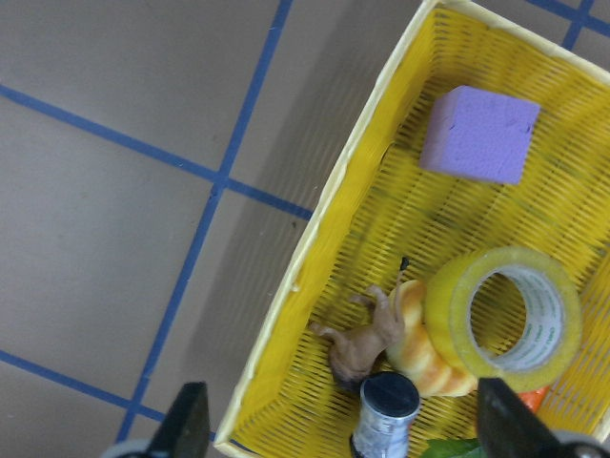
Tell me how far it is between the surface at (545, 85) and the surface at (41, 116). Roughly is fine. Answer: 423 mm.
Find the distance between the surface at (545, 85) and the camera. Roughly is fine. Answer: 337 mm.
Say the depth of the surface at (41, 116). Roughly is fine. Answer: 391 mm.
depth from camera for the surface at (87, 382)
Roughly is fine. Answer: 430 mm.
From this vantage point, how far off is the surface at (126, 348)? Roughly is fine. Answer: 423 mm.
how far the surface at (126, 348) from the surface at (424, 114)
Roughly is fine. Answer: 351 mm.
